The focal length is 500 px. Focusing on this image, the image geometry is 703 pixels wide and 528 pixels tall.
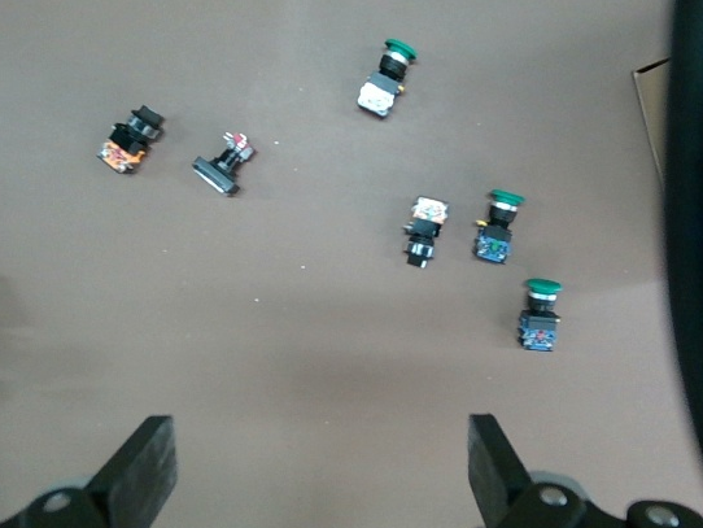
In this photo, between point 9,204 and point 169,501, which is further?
point 169,501

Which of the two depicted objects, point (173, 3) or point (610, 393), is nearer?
point (173, 3)

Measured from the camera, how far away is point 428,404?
60.5 centimetres

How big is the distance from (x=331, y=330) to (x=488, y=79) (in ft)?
1.110

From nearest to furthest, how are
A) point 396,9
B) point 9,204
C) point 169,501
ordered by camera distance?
point 396,9 → point 9,204 → point 169,501

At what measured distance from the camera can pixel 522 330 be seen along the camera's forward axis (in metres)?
0.577

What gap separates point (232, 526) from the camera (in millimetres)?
631

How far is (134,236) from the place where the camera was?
1.927 ft

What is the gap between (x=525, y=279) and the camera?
0.583 meters

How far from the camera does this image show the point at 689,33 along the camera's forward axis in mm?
187

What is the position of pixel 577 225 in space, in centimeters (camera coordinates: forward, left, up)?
(57.4, -26.1, 4.5)

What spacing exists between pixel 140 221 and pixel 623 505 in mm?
673

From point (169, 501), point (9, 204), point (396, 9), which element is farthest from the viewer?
point (169, 501)

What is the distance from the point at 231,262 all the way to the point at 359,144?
0.202m

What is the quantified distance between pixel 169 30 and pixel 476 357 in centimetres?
51.6

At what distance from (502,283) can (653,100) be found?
0.851 feet

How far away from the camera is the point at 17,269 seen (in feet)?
1.956

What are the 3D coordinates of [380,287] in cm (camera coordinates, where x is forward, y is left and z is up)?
(58.8, -3.4, -2.7)

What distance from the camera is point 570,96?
1.824 feet

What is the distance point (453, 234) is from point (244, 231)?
0.242 metres

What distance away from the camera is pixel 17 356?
61.1cm

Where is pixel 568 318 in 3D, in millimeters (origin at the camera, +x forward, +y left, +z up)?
(588, -255, -64)

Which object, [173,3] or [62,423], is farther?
[62,423]
